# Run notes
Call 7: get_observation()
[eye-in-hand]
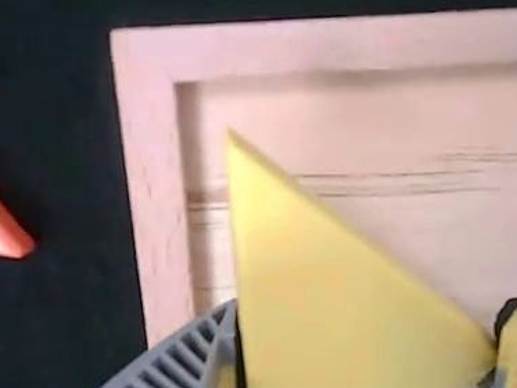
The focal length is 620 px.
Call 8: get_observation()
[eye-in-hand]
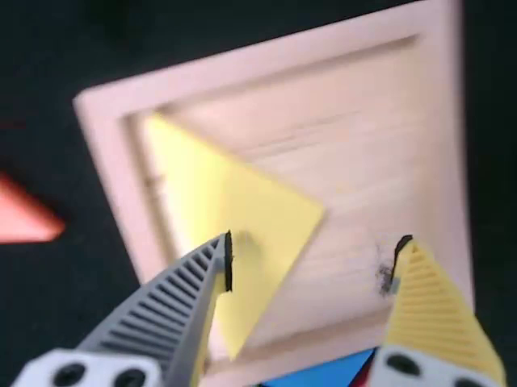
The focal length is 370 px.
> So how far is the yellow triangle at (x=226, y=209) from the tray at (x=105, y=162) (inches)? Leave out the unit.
1.7
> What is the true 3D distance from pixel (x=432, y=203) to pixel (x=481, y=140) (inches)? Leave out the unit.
1.1
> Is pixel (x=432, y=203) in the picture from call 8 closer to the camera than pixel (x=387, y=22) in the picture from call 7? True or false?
False
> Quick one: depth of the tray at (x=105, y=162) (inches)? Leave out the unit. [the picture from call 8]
4.8
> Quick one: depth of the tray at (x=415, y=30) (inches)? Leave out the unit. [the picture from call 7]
4.7
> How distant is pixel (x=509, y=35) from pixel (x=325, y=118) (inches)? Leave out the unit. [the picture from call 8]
2.8
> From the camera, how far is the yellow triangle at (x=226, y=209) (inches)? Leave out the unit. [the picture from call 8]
5.2
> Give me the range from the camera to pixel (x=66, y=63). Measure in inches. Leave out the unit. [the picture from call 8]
4.6
